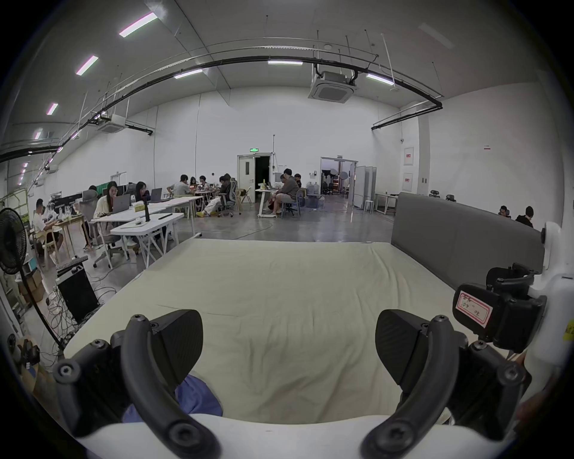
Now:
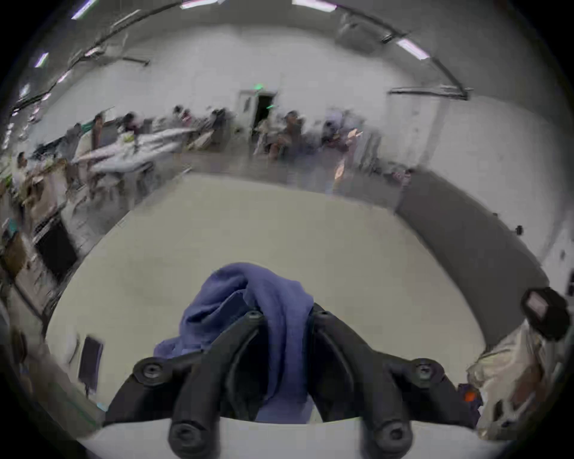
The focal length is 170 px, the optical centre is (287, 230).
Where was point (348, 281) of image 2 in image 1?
[326, 319]
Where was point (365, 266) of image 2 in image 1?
[348, 303]
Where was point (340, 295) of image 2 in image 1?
[316, 333]
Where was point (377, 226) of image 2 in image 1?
[368, 262]
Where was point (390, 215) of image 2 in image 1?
[385, 248]
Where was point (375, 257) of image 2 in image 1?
[361, 293]
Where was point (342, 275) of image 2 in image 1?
[321, 314]
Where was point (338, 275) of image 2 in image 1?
[316, 315]
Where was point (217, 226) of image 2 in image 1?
[211, 281]
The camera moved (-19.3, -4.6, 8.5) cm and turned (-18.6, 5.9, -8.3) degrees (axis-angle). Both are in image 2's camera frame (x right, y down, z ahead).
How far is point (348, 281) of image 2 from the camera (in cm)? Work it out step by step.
In image 1: (326, 319)
Lens distortion: too large to triangulate
Estimated depth ≈ 63.8 cm
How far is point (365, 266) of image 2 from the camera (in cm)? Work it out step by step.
In image 1: (348, 303)
Lens distortion: too large to triangulate
Estimated depth ≈ 73.6 cm
